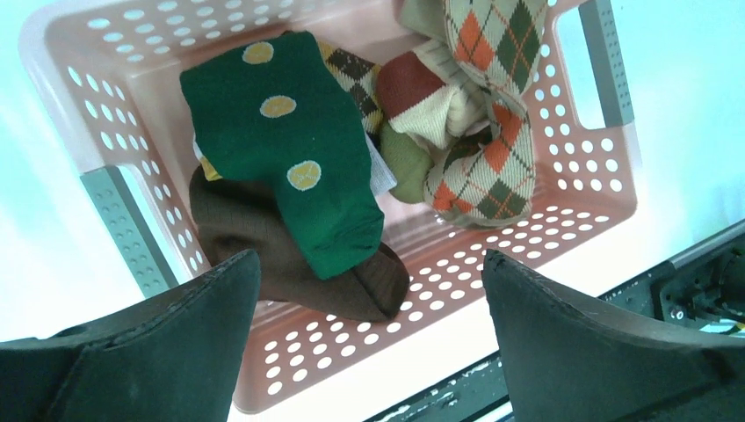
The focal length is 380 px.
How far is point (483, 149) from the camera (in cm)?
23.9
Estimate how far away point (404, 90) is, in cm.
24.0
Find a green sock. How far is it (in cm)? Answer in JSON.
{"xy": [275, 114], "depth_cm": 19.2}
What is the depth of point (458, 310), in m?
0.222
